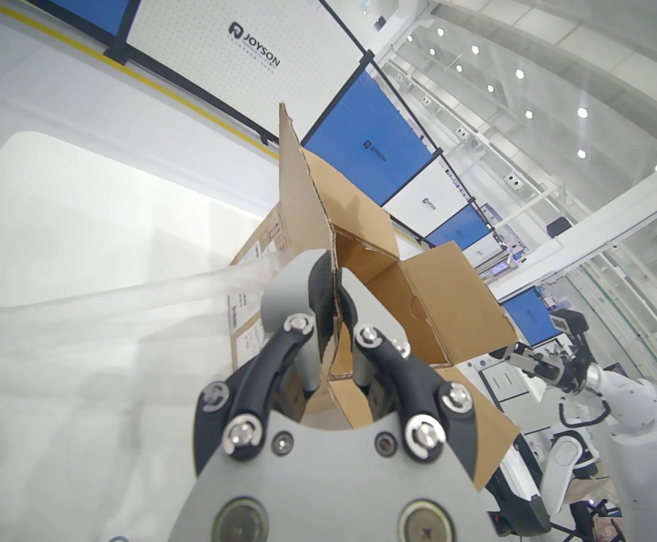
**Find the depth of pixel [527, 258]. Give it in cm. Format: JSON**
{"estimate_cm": 514.1}

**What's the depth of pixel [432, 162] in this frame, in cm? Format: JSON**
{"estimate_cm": 301.3}

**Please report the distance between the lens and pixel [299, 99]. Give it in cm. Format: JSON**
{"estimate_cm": 205.9}

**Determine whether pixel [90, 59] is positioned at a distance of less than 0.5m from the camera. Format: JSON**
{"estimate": false}

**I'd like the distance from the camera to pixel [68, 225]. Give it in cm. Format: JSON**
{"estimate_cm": 27.0}

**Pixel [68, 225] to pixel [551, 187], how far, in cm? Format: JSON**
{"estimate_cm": 707.9}

